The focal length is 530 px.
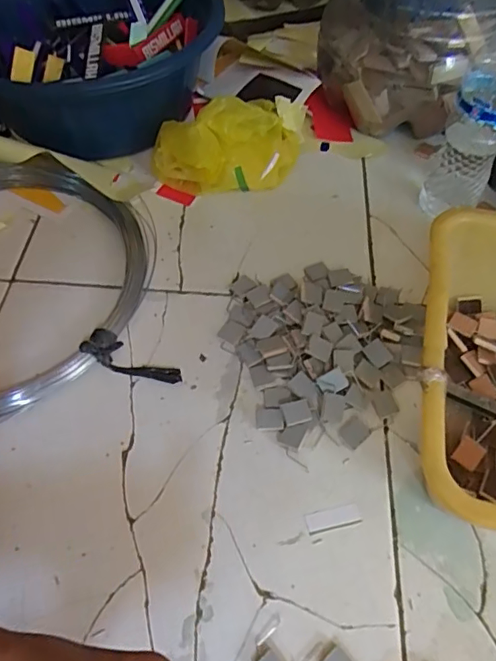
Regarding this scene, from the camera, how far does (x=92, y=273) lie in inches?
22.57

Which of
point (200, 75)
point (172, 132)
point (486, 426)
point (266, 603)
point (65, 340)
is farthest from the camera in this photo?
point (200, 75)

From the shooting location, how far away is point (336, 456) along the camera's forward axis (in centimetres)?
47.2

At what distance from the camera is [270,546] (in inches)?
17.29

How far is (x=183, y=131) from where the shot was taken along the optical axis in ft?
1.92

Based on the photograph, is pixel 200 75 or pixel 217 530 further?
pixel 200 75

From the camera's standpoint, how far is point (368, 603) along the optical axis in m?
0.42

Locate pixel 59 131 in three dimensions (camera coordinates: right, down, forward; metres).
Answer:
(-0.266, -0.280, 0.718)

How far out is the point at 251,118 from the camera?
1.989ft

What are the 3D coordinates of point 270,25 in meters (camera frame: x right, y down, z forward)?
(0.037, -0.496, 0.821)

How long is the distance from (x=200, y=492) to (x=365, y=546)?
0.462 ft

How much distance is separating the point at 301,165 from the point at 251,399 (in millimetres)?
329

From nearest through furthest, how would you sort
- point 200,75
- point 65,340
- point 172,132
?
point 65,340 < point 172,132 < point 200,75

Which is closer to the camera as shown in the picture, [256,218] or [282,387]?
[282,387]

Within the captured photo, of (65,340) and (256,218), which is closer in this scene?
(65,340)

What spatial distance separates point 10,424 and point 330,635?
1.050 ft

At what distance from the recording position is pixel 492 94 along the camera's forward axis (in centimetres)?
53.7

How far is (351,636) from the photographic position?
40.7 cm

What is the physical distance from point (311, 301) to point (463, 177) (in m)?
0.22

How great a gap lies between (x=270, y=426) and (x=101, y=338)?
186mm

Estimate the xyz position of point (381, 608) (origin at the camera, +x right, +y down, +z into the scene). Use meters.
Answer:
(0.101, 0.210, 0.417)

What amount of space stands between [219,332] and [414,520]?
0.24m

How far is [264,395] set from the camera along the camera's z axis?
50.3 cm
